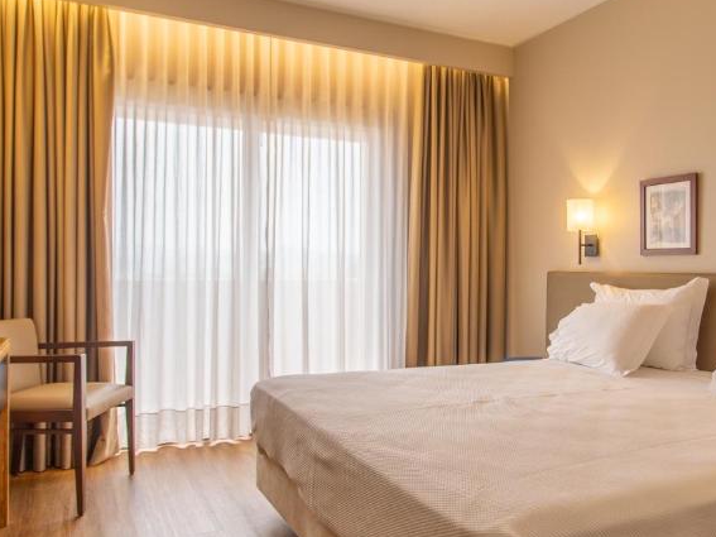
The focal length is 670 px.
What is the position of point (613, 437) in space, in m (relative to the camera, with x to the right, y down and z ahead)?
(0.79, 0.52, 1.94)

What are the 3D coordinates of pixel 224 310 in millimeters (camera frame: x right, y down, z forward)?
(-856, 282, 4607)

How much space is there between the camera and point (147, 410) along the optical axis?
14.5 feet

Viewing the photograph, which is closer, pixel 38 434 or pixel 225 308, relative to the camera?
pixel 38 434

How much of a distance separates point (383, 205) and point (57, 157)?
205cm

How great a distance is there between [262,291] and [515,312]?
1947mm

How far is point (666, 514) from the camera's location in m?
1.43

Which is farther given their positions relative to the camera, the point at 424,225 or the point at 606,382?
the point at 424,225

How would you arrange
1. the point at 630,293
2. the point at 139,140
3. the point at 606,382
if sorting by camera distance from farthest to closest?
the point at 139,140 → the point at 630,293 → the point at 606,382

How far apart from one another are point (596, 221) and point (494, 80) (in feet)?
5.47

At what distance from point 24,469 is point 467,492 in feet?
11.0

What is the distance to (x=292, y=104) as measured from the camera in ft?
15.6

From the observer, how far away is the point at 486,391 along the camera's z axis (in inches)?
109

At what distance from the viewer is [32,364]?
3.92m

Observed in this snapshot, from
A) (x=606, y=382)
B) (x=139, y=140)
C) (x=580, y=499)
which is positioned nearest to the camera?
(x=580, y=499)

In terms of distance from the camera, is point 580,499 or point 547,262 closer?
point 580,499

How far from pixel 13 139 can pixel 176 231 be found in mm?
972

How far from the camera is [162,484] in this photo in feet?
12.1

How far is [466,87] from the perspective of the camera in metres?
5.15

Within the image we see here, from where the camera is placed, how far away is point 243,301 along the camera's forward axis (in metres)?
4.63

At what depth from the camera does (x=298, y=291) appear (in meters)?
4.77

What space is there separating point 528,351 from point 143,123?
10.0 feet

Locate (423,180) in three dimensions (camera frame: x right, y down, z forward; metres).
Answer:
(0.51, -0.66, 5.04)
